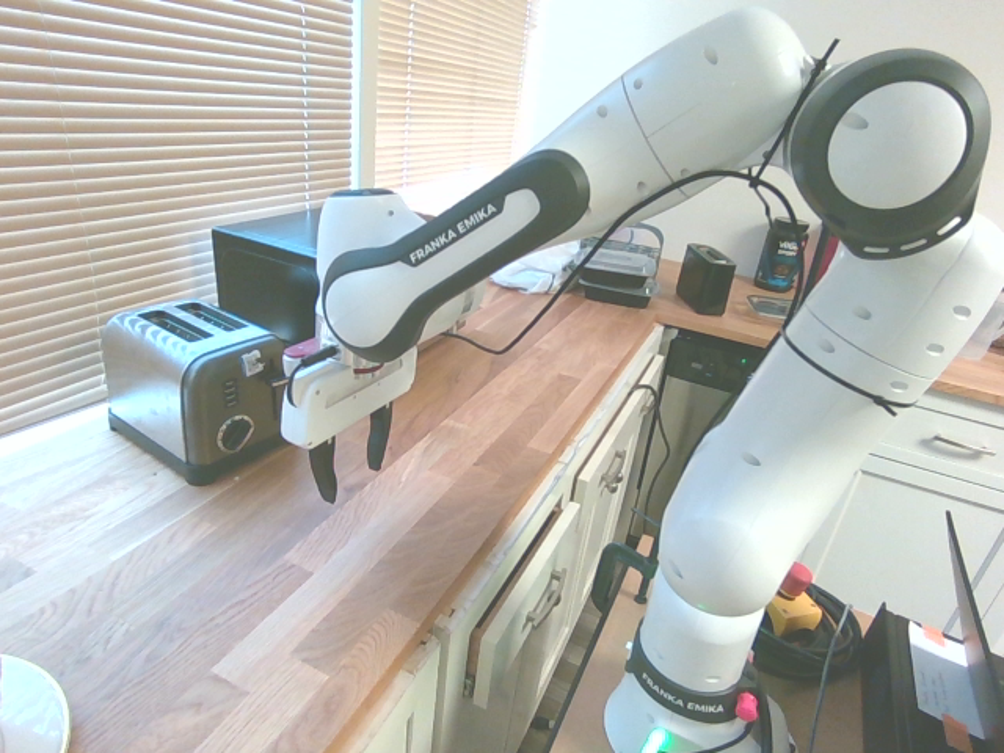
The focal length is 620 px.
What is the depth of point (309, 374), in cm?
63.6
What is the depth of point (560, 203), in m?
0.460
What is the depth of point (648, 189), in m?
0.473
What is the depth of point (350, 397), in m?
0.687
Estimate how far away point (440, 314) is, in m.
0.565
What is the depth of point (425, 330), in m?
0.549
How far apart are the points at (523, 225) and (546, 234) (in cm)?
1.9
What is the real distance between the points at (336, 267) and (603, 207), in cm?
23.0
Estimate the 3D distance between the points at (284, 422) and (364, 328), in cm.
18.4
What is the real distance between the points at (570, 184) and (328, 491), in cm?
45.4
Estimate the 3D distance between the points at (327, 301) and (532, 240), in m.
0.187
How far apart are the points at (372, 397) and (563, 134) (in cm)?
38.2
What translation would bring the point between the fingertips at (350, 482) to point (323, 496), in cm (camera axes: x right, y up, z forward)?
-2.1, -0.9, -4.2
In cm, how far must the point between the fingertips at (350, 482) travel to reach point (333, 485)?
5.3
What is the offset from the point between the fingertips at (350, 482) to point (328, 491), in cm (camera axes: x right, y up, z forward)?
-1.3, -0.2, -5.1
